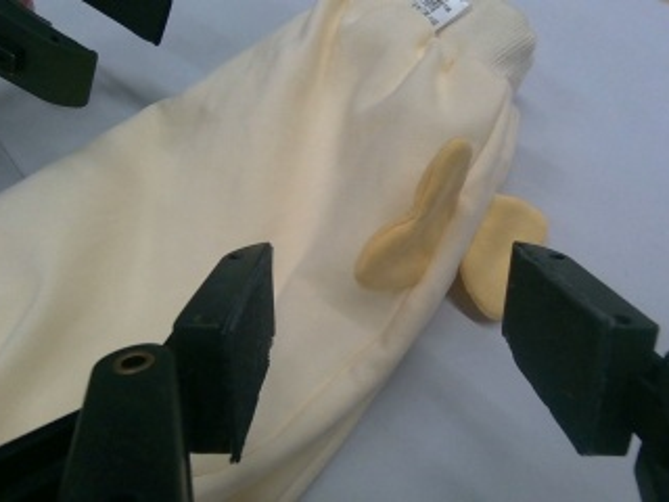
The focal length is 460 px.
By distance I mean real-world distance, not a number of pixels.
How distant is the spot at pixel 389,40 from the spot at pixel 21,235?

approx 6.0 inches

What depth does the camera see the spot at pixel 63,226 at?

Roughly 6.5 inches from the viewpoint.

Compare the depth of the spot at pixel 176,28 and the spot at pixel 632,390; which is closer to the camera?

The spot at pixel 632,390 is closer to the camera.

